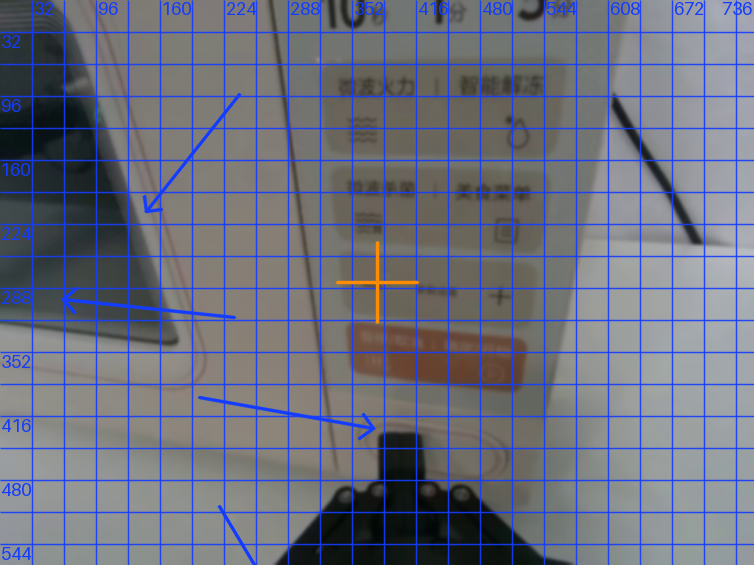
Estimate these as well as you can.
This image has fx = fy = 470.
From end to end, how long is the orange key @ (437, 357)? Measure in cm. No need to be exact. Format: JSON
{"result_cm": 6}
